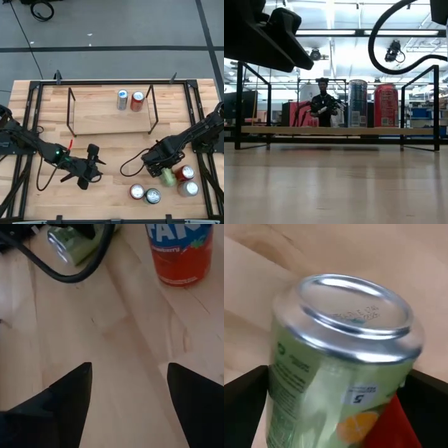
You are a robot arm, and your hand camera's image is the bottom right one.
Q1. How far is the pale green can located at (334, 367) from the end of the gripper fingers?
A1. It's 3.1 cm.

